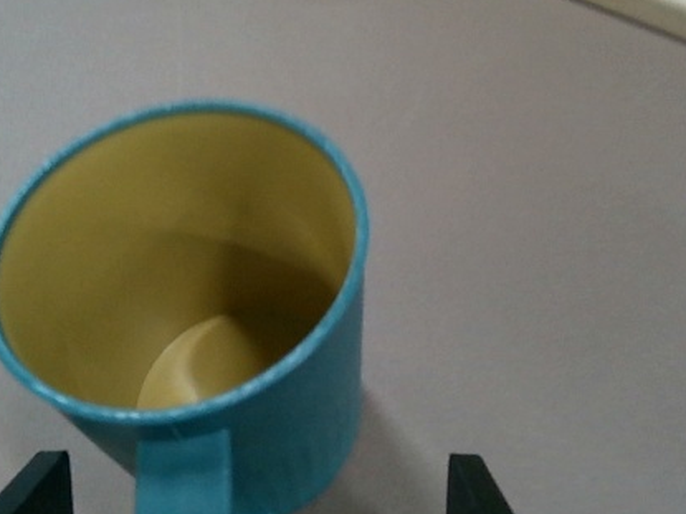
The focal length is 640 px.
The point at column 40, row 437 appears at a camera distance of 208 mm.
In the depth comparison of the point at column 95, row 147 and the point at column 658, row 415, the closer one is the point at column 95, row 147.
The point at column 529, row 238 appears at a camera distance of 248 mm.
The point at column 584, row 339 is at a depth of 223 mm.
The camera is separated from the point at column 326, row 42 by 328 mm.
